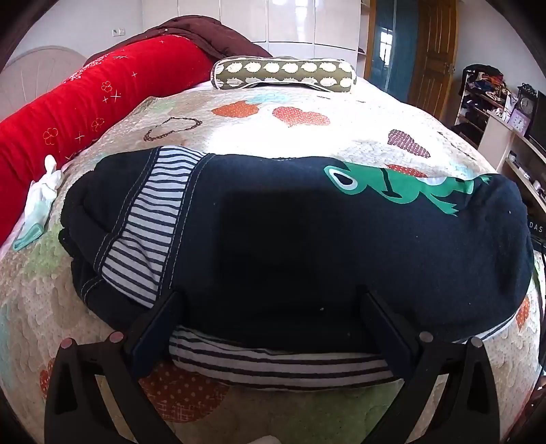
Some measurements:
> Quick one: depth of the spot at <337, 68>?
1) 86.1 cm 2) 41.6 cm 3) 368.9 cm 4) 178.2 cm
2
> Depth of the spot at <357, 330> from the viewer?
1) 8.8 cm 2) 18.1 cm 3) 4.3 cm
1
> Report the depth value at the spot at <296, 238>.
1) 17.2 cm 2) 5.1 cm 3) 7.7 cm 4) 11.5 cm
4
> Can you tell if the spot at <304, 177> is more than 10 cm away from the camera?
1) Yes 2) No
1
